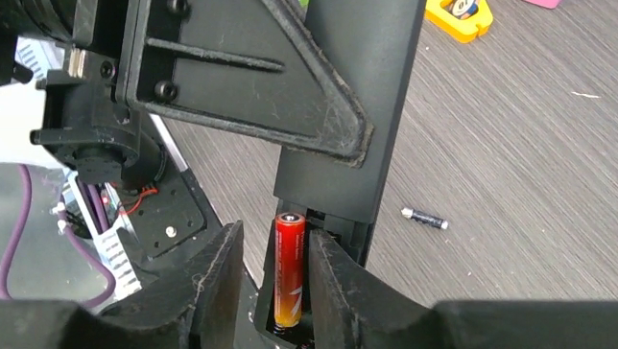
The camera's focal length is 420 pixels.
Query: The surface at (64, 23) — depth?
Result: About 16.8 centimetres.
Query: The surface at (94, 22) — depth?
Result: About 13.7 centimetres.
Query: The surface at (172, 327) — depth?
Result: About 5.6 centimetres.
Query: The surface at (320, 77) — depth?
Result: About 13.2 centimetres.
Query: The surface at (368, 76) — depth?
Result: About 13.6 centimetres.
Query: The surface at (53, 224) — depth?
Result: About 43.7 centimetres.
